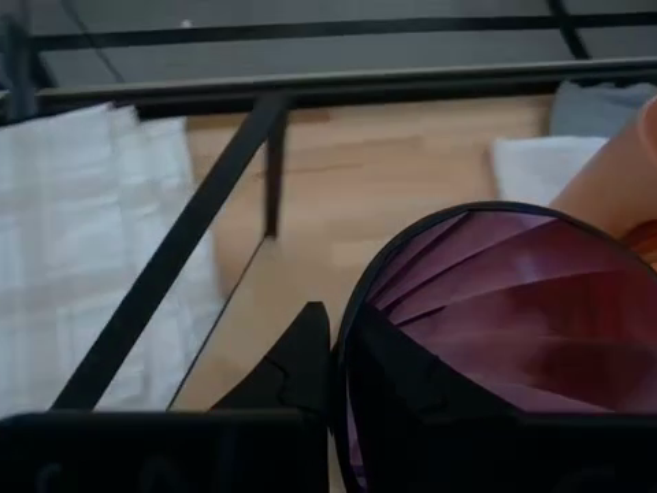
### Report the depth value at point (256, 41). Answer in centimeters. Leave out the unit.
158.0

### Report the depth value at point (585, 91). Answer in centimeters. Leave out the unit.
43.6

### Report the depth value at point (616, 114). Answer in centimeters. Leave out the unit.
43.3

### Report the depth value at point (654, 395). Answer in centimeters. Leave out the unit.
10.7

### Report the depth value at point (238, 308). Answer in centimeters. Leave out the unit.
27.8

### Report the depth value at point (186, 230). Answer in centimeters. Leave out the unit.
14.7

